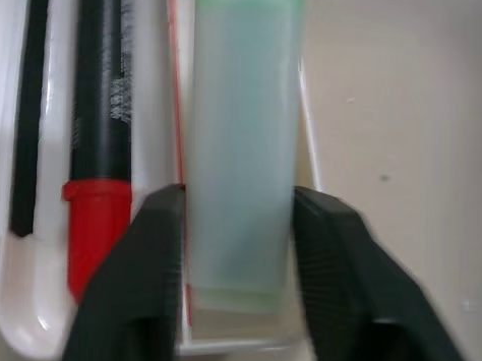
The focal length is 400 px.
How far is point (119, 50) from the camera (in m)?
0.121
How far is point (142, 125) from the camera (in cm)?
12.5
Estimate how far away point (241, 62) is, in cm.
8.8
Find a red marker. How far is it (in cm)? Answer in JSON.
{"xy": [99, 98], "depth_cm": 11.4}
